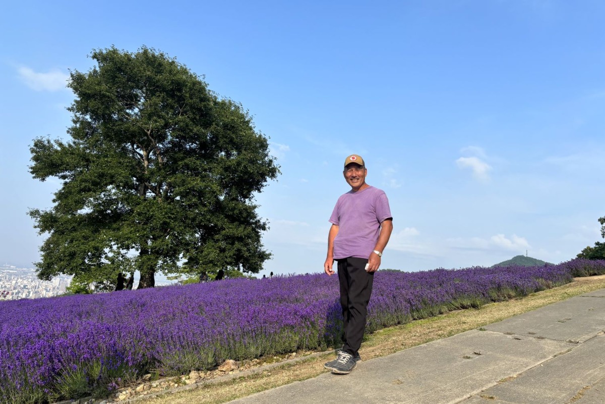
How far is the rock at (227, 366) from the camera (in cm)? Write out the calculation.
Opposite edges: (217, 368), (237, 363)
Physical size ≈ 24.2 cm
Size in the image = √((237 - 217)² + (368 - 363)²) = 21 px
Focal length ≈ 400 px
Distance = focal length × physical size / size in the image = 400 × 24.2 / 21 = 461.0 cm
